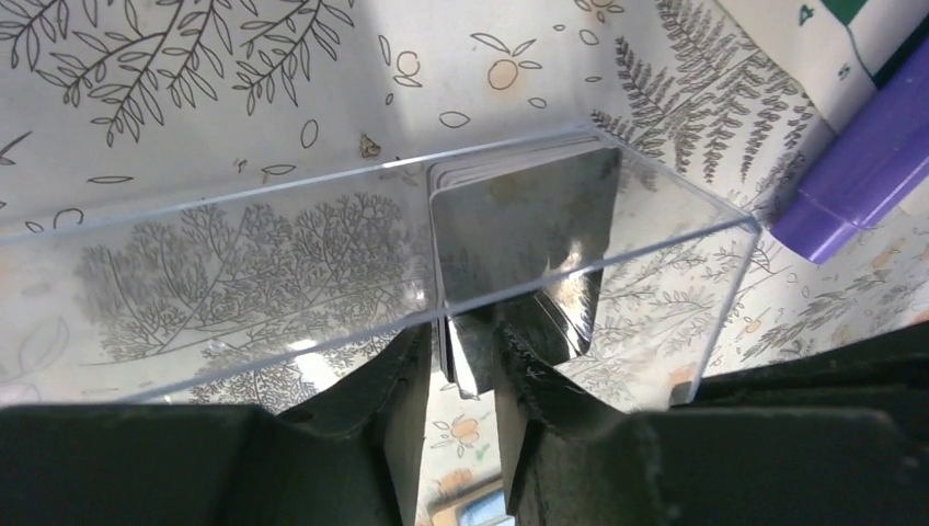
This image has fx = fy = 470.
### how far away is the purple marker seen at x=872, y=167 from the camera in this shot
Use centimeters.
17.6

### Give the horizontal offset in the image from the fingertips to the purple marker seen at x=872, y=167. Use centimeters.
right: 15.5

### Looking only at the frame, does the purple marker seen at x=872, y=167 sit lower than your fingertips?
no

